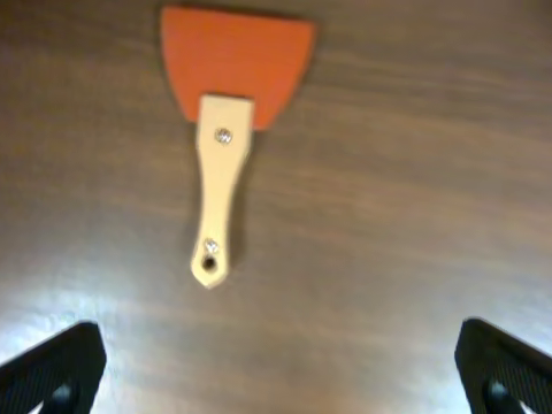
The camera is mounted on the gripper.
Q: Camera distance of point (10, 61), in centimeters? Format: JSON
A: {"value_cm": 26.4}
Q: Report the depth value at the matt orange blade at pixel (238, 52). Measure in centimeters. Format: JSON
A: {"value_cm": 24.1}
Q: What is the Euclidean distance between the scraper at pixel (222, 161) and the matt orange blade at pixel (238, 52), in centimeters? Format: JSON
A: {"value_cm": 7.1}
